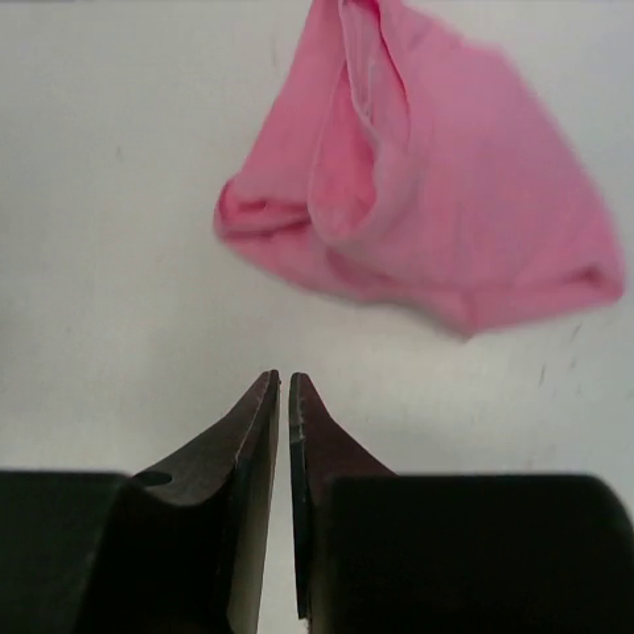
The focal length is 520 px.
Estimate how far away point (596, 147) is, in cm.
41.3
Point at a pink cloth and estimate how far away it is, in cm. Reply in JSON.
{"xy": [408, 177], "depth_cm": 42.8}
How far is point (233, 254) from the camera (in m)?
0.460
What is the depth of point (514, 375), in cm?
40.1
